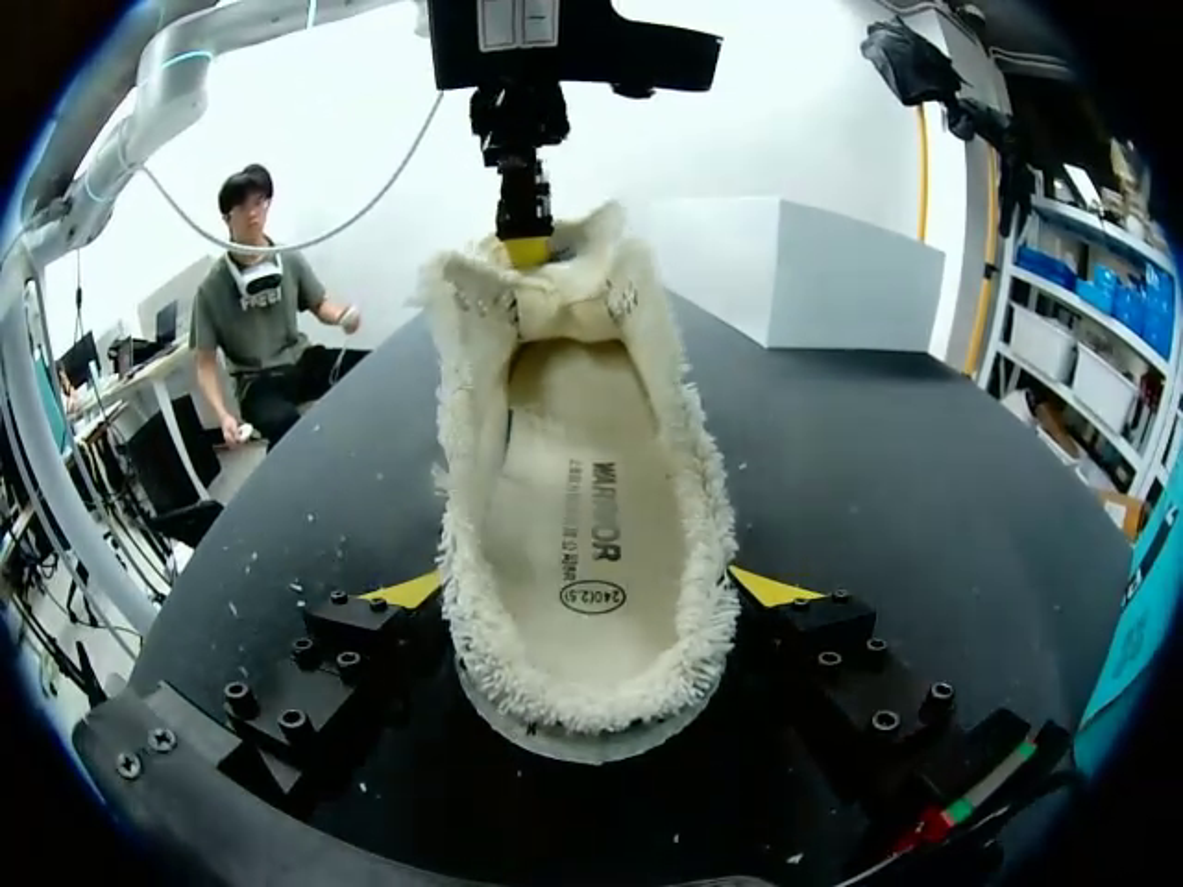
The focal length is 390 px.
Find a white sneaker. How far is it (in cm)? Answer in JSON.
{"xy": [588, 544], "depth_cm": 11.4}
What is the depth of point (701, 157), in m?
1.204
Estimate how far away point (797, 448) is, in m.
0.197
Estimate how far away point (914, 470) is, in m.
0.173
